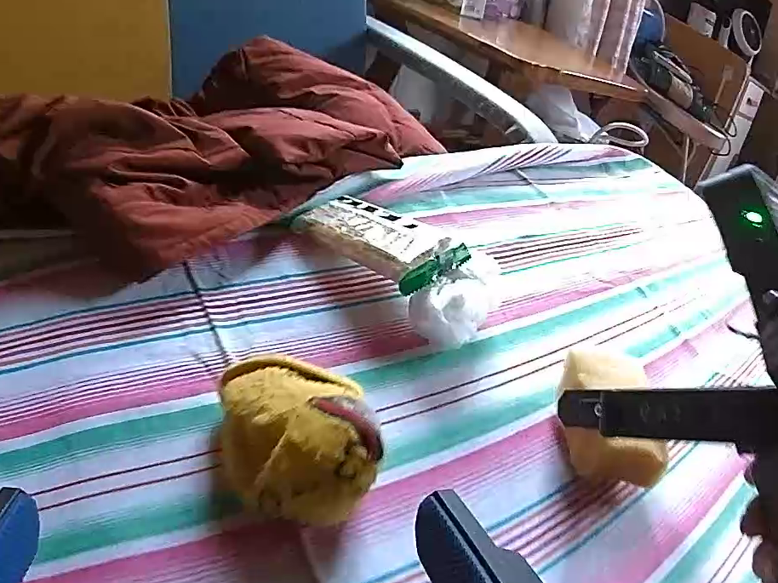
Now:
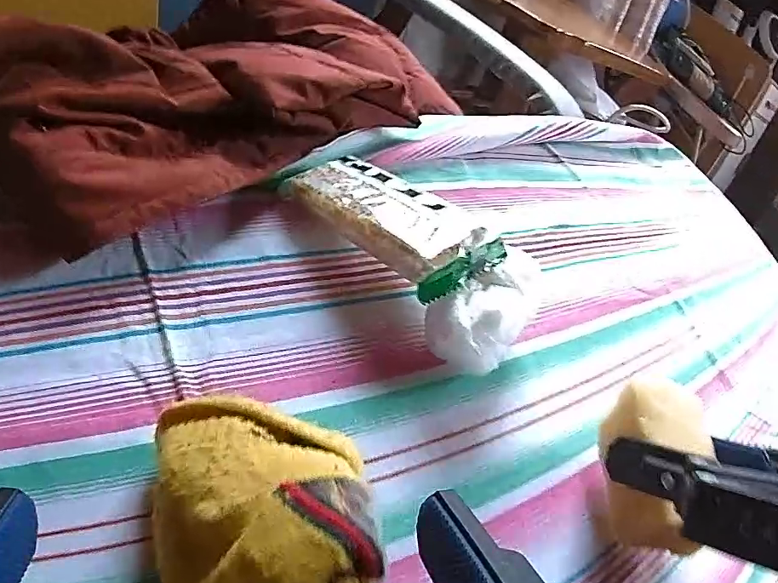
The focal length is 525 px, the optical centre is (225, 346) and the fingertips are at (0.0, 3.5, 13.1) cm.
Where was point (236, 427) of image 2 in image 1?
[276, 372]
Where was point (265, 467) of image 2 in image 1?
[298, 391]
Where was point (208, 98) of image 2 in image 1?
[232, 158]
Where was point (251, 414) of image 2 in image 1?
[285, 364]
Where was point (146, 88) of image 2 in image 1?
[186, 152]
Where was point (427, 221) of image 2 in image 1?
[404, 237]
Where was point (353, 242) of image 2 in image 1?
[351, 259]
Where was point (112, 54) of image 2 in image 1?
[157, 126]
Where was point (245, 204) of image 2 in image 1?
[267, 239]
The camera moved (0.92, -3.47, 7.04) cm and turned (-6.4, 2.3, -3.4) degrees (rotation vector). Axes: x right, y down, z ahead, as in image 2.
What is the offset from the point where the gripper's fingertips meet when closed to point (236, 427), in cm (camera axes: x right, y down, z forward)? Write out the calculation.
Same point in image 1: (276, 372)
Lens distortion: small
Without the rotation = (276, 372) rotated by (6.4, -2.3, 3.4) degrees = (255, 316)
Parallax in y = 316 − 427 = -111 px
Pixels from centre = 316 − 346 = -30 px
Depth = (focal length × move down − pixels from centre × move ahead) / parallax = (525 × (-3.47) − (-30) × 7.04) / (-111) = (-1821.75 − (-211.2)) / (-111) = -1610.55 / (-111) = 14.5 cm
Right of the camera = (x − centre x) × depth / focal length = (236 − 225) × 14.5 / 525 = 0.3 cm
Down from the camera = (y − centre y) × depth / focal length = (427 − 346) × 14.5 / 525 = 2.2 cm
Offset = (right, down, depth) − fingertips = (0.3, 2.2, 14.5) − (0.0, 3.5, 13.1) = (0.3, -1.3, 1.4) cm
Between the fingers? no
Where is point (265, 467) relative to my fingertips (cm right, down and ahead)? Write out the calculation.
Same point in image 1: (298, 391)
Lens distortion: small
Without the rotation = (298, 391) rotated by (6.4, -2.3, 3.4) degrees = (275, 336)
Parallax in y = 336 − 467 = -131 px
Pixels from centre = 336 − 346 = -10 px
Depth = (focal length × move down − pixels from centre × move ahead) / parallax = (525 × (-3.47) − (-10) × 7.04) / (-131) = (-1821.75 − (-70.4)) / (-131) = -1751.35 / (-131) = 13.4 cm
Right of the camera = (x − centre x) × depth / focal length = (265 − 225) × 13.4 / 525 = 1.0 cm
Down from the camera = (y − centre y) × depth / focal length = (467 − 346) × 13.4 / 525 = 3.1 cm
Offset = (right, down, depth) − fingertips = (1.0, 3.1, 13.4) − (0.0, 3.5, 13.1) = (1.0, -0.4, 0.3) cm
Between the fingers? yes
